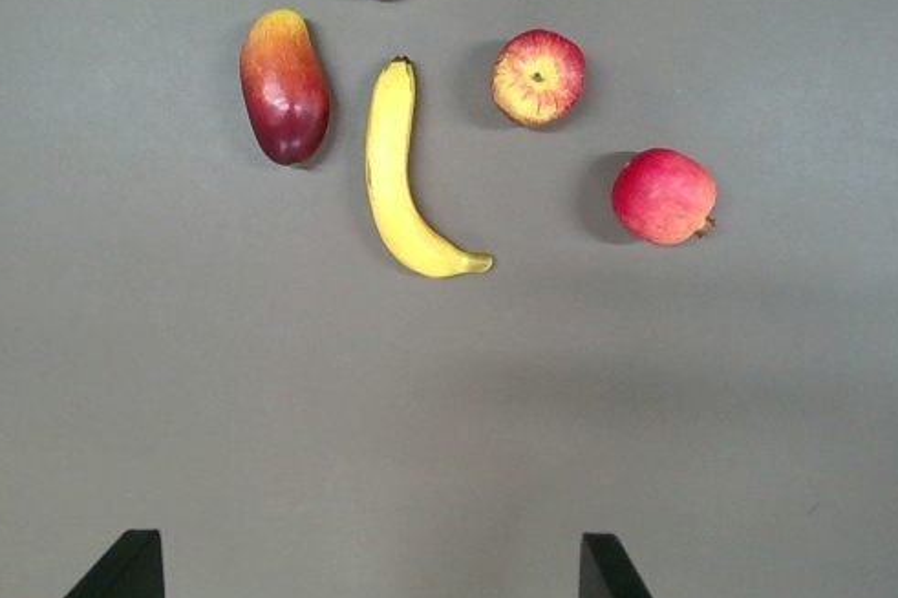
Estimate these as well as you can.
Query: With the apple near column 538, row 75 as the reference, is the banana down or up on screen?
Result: Down
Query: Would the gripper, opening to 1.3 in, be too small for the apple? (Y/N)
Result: Y
